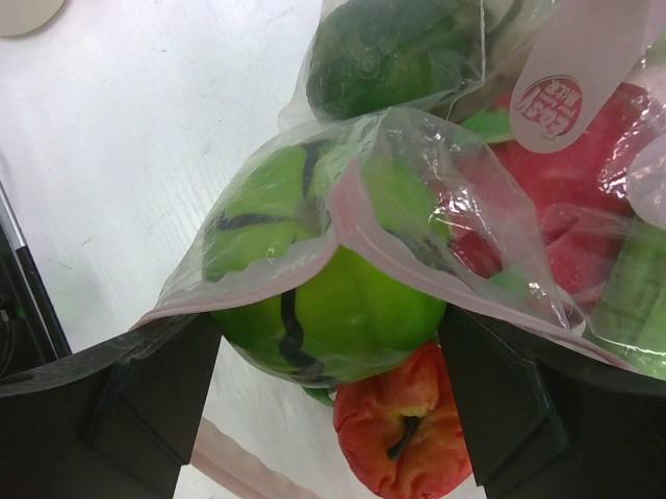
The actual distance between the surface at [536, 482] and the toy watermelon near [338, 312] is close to six centimetres.
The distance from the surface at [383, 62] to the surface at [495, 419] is thirteen centimetres.
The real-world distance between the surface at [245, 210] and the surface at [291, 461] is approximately seventeen centimetres.
